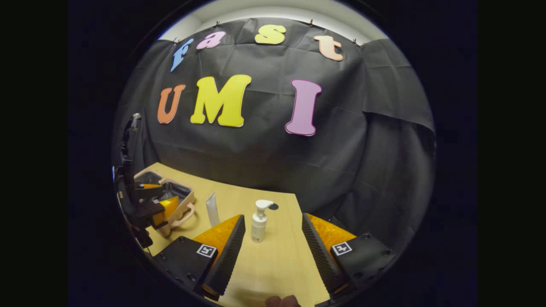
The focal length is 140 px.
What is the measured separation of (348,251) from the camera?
60 mm

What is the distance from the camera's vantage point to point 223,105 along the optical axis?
2.279 ft

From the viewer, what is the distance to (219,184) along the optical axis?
836 millimetres

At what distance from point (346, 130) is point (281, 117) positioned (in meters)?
0.422

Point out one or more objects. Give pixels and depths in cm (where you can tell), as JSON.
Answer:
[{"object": "tube", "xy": [212, 209]}, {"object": "pump bottle", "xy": [258, 222], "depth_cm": 38.8}, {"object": "suitcase", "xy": [181, 209], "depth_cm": 45.0}]

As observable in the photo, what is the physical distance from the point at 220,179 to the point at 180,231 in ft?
1.683

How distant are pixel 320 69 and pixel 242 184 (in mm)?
950

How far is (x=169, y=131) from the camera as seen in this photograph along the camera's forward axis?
0.773m

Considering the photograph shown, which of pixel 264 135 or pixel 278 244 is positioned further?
pixel 264 135

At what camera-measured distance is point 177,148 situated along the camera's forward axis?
0.809 meters

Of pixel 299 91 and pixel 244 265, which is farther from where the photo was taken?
pixel 299 91

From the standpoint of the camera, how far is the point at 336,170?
81.9 cm

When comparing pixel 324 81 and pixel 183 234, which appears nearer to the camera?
pixel 183 234

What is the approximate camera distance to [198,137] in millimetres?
768

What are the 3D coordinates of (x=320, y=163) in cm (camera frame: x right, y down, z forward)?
(30.4, -2.2, 80.9)

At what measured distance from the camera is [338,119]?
0.726 metres

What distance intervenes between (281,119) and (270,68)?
363mm

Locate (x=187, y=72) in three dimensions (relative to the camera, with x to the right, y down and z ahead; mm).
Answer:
(-578, -744, 624)
